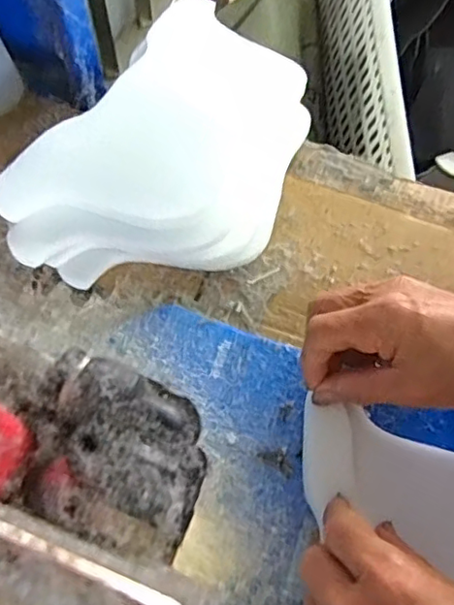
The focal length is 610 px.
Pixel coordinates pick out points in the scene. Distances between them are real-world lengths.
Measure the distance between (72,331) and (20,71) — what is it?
0.787ft

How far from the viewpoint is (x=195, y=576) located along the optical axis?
35.2 cm

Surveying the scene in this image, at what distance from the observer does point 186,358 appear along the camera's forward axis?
1.336 feet

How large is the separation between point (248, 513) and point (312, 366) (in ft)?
0.324

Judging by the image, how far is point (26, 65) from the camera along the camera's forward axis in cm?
51.0

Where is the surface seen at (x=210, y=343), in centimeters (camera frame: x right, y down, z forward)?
(-1.0, 2.9, 41.1)

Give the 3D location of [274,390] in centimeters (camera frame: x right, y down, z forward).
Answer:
(3.2, 5.9, 39.9)

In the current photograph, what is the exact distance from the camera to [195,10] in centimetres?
49.6

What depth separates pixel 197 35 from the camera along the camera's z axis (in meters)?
0.486

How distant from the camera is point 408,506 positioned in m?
0.357

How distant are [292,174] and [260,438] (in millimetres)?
213

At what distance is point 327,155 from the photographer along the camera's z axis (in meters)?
0.502

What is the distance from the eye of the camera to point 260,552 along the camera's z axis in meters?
0.358

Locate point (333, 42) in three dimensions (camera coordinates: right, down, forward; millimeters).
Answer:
(126, -303, 721)

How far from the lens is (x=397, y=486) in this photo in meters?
0.363
